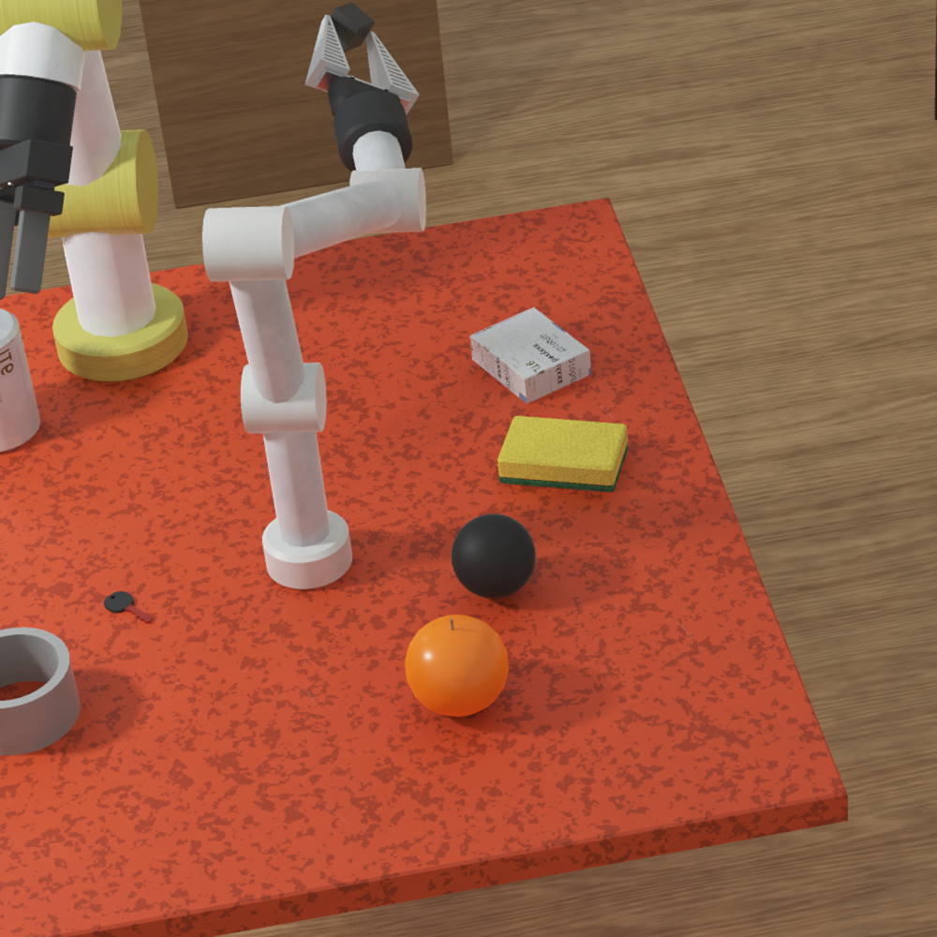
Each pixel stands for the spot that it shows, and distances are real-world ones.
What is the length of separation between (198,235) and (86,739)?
1793 mm

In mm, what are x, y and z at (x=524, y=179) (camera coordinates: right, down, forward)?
(77, -401, 3868)

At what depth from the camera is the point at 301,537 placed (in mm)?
2214

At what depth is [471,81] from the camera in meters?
4.100

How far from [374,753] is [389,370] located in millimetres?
492

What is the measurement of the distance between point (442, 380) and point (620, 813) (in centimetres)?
56.5

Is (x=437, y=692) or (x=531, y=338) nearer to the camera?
(x=437, y=692)

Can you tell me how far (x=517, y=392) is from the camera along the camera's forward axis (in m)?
2.412

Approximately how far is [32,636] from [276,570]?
20.6 centimetres

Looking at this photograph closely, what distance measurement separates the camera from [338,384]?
2454 mm

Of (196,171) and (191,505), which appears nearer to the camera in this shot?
(191,505)

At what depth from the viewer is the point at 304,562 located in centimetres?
221.1

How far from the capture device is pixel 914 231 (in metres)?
3.679

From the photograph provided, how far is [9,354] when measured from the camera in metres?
2.366

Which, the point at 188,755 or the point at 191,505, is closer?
the point at 188,755

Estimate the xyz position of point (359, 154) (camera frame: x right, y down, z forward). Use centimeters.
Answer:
(-9.3, -26.8, 237.5)

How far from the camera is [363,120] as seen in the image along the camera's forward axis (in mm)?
2376
